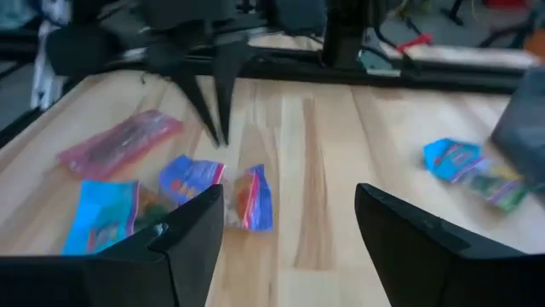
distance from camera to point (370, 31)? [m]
0.369m
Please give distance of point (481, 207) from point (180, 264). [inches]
11.1in
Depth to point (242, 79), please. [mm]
403mm
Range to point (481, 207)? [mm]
249mm
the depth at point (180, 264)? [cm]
6.2cm
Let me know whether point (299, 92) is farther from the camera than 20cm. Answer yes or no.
yes
